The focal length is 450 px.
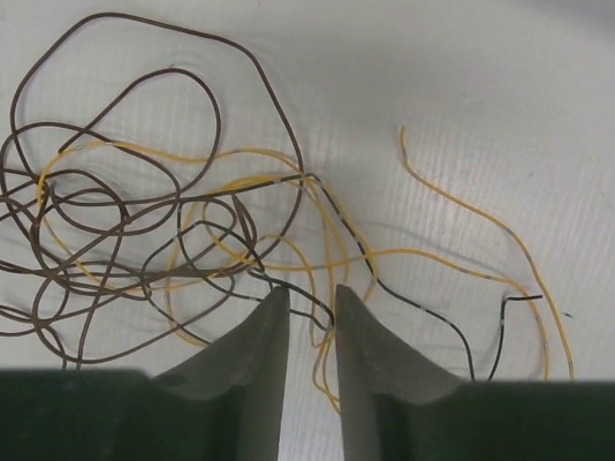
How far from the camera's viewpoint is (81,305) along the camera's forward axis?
228mm

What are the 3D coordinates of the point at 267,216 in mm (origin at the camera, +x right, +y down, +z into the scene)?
(-18, -6, 210)

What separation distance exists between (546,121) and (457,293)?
0.273 ft

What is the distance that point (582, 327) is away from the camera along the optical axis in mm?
203

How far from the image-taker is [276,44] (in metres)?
0.197

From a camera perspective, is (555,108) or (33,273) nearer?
(555,108)

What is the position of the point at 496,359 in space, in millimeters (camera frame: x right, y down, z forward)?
(88, 60, 204)

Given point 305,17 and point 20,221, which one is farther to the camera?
point 20,221

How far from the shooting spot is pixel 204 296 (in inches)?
8.63

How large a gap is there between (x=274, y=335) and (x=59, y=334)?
0.180 meters

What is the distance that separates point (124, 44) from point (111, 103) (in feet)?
0.087

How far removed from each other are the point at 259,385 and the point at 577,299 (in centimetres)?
18.1

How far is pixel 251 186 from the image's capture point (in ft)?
0.683

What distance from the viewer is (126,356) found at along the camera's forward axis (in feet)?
0.752

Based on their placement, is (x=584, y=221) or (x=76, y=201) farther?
(x=76, y=201)

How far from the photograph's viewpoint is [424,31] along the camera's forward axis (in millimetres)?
191

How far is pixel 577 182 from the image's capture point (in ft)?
0.634

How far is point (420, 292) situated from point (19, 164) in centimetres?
20.2

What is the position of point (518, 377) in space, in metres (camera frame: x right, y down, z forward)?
(0.101, 0.070, 0.210)

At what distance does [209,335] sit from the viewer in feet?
0.730

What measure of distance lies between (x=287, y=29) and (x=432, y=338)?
15.4cm
